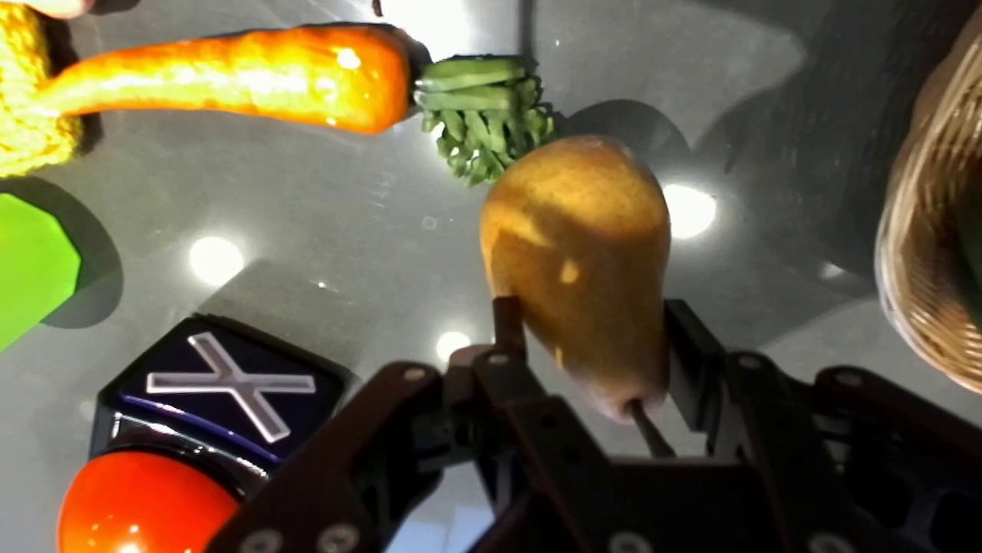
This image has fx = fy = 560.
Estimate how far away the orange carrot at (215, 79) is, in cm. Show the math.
True size ≈ 12.9 cm
Edges: (52, 79), (410, 79)
Apparent size = 410 − 52 = 358 px
Distance = focal length × true size / apparent size = 560 × 12.9 / 358 = 20.2 cm
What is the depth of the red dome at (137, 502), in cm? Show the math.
True size ≈ 7.4 cm
Edges: (63, 502), (236, 502)
Apparent size = 236 − 63 = 173 px
Distance = focal length × true size / apparent size = 560 × 7.4 / 173 = 24.0 cm
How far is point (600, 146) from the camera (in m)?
0.174
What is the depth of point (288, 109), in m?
0.216
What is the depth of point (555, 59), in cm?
23.8
